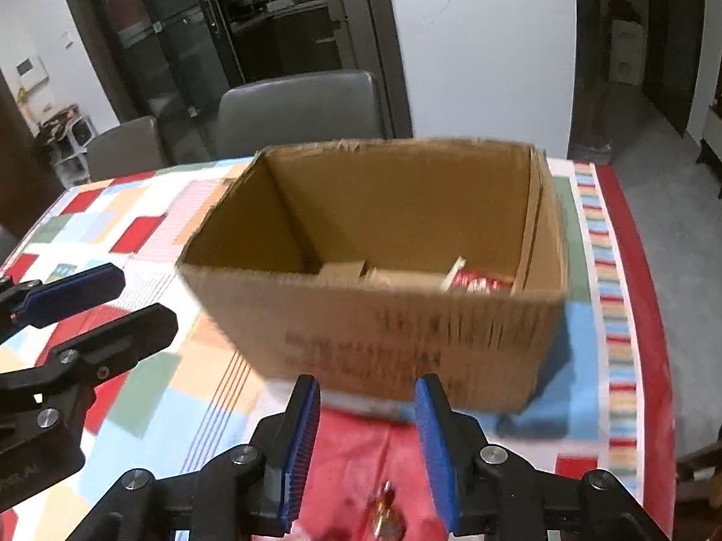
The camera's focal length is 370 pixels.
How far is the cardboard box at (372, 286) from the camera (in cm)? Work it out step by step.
True size ≈ 20.0 cm
Opposite edges: (367, 395), (380, 141)
Size in the image = √((380 - 367)² + (395 - 141)²) = 254 px
Distance from the camera = focal length × true size / size in the image = 370 × 20.0 / 254 = 29.1 cm
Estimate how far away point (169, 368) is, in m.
0.363
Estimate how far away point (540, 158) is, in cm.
23.2
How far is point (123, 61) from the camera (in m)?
1.395
